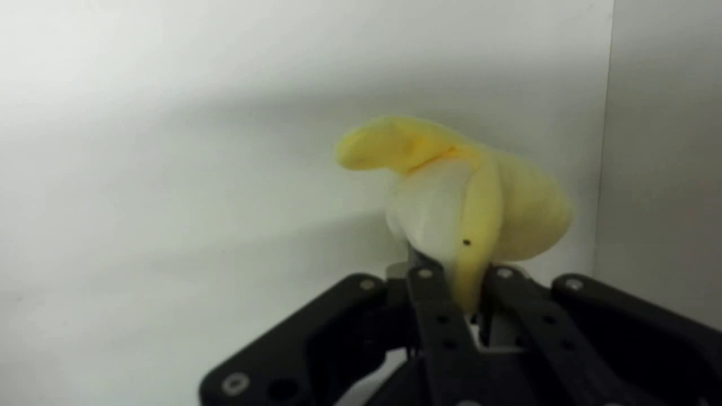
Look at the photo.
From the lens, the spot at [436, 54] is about 21 centimeters away.
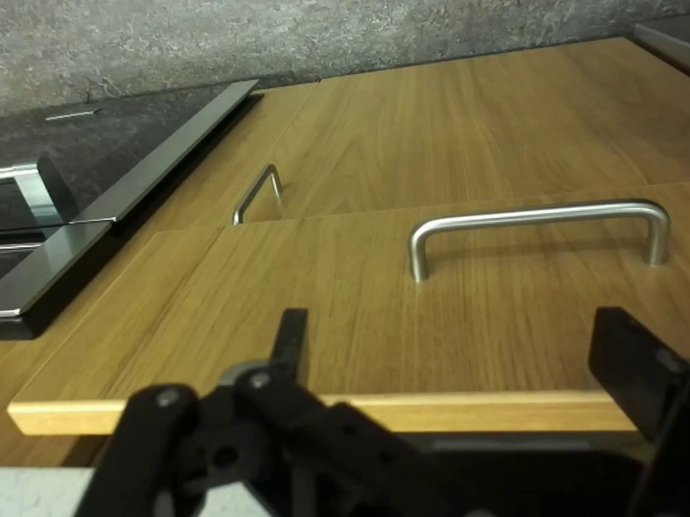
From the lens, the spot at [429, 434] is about 20 centimeters away.
